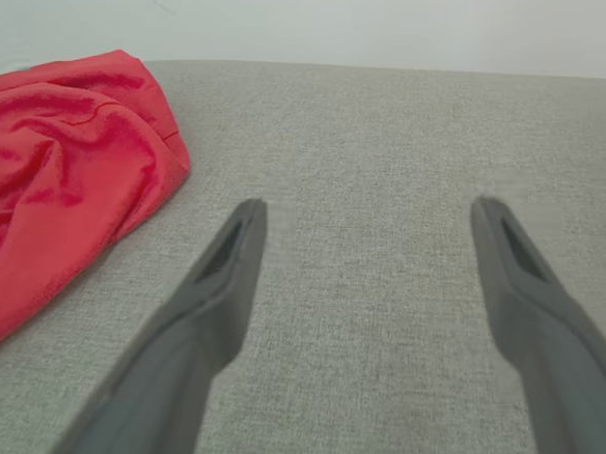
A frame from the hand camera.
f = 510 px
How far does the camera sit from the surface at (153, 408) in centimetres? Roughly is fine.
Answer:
Measured from the camera, the surface at (153, 408) is 7 cm away.
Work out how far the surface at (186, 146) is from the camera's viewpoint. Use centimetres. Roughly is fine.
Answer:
From the viewpoint of this photo, the surface at (186, 146) is 34 cm away.
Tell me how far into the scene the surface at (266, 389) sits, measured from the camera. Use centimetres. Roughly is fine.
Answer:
In camera coordinates, the surface at (266, 389) has a depth of 20 cm.
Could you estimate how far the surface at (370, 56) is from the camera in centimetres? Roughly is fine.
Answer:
From the viewpoint of this photo, the surface at (370, 56) is 61 cm away.
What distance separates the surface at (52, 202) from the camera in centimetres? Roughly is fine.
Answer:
From the look of it, the surface at (52, 202) is 27 cm from the camera.
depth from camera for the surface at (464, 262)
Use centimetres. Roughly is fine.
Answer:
In camera coordinates, the surface at (464, 262) has a depth of 24 cm.
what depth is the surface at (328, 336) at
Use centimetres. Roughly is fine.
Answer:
The estimated depth of the surface at (328, 336) from the camera is 21 cm.
